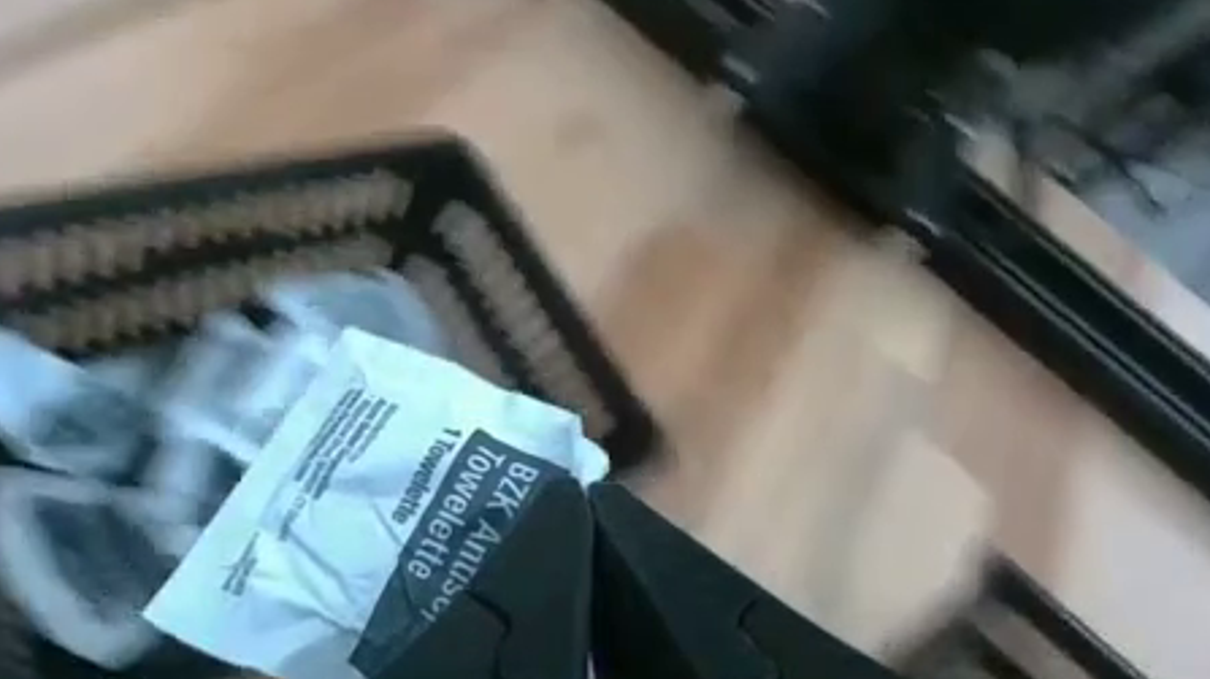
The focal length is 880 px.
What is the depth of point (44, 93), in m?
0.271
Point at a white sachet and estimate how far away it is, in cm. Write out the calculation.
Location: (366, 520)
Edge pixels: (279, 674), (485, 386)
Apparent span = √((485 - 279)² + (674 - 386)²) = 354 px
Real span ≈ 4.6 cm
Distance from the camera = focal length · real span / apparent span = 880 · 4.6 / 354 = 11.4 cm
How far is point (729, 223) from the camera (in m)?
0.379
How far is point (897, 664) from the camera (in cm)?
26.6
